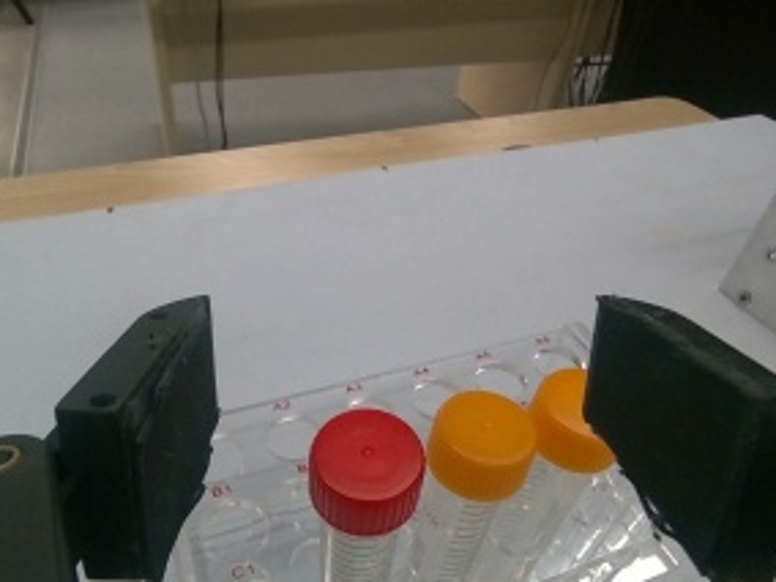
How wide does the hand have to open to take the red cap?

approx. 1.9cm

